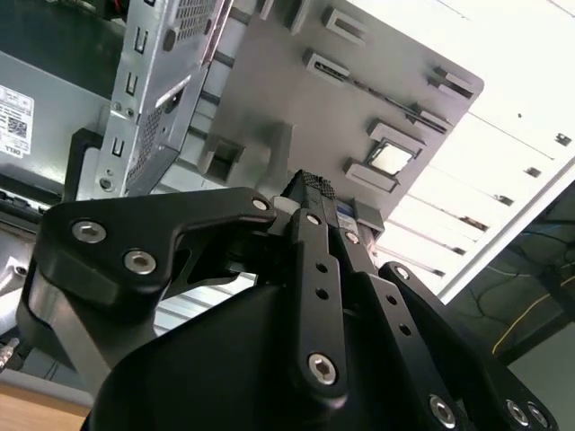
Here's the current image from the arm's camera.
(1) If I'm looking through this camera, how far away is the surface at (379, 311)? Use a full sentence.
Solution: From the viewpoint of this photo, the surface at (379, 311) is 92mm away.
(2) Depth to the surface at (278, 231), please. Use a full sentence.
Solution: The z-distance from the camera to the surface at (278, 231) is 119mm.
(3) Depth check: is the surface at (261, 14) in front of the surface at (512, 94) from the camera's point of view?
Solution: Yes.
